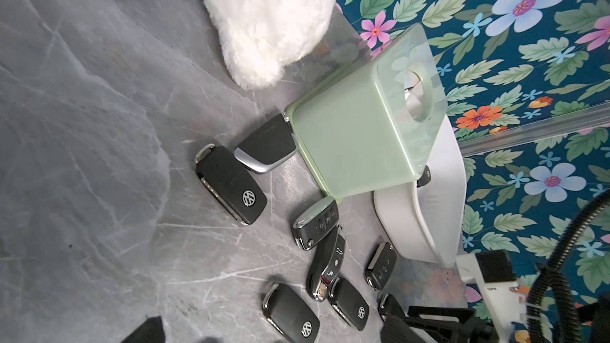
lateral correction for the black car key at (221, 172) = Left.
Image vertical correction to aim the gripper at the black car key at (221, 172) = Up.
